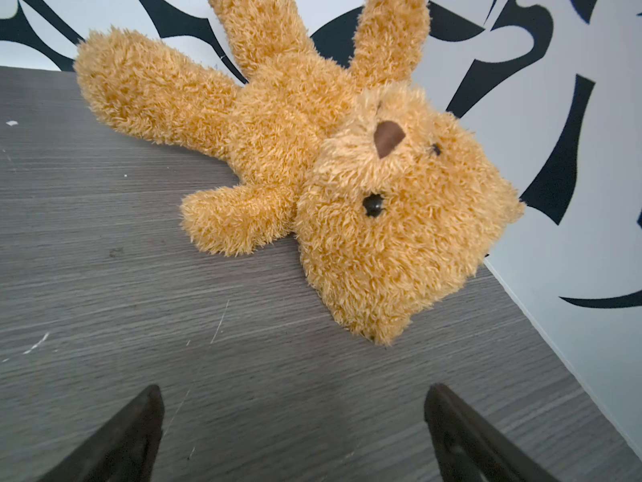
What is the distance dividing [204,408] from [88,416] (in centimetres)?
5.2

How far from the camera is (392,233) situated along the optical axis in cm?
14.4

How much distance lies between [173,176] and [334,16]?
33.6cm

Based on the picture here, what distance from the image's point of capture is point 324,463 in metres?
0.132

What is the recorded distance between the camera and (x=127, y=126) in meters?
0.202

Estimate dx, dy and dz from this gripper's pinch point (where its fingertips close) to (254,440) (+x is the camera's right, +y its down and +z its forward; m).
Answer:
(-0.023, 0.041, 0.037)

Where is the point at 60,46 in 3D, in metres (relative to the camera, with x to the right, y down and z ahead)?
(-0.317, -0.223, 0.302)

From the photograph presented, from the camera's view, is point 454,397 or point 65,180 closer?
point 454,397

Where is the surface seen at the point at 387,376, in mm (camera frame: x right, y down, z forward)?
(40, 78, 169)

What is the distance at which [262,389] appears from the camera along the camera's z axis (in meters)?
0.144

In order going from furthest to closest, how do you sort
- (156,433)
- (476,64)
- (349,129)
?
(476,64) > (349,129) > (156,433)

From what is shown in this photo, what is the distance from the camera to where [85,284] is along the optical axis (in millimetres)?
151

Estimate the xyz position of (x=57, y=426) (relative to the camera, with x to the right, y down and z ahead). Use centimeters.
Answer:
(-12.0, 7.9, 11.1)

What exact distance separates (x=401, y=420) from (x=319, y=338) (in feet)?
0.202

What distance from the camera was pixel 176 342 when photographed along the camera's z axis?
0.480 feet

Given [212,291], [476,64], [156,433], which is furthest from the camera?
[476,64]

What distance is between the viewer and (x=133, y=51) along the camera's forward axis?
0.606 feet

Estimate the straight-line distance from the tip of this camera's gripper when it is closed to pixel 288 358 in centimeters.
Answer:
6.8

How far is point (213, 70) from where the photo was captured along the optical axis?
21.0 centimetres

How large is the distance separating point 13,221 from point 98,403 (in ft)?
0.453

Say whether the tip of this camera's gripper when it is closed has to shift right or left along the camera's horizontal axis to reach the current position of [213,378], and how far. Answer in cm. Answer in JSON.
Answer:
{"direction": "left", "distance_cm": 4.9}

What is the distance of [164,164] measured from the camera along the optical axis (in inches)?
9.24

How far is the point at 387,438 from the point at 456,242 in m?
0.104

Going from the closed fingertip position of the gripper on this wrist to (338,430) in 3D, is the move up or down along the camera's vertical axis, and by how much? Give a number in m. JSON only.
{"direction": "down", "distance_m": 0.043}

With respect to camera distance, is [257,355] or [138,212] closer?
[257,355]

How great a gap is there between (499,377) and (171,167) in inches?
11.74

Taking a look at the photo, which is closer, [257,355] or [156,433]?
[156,433]
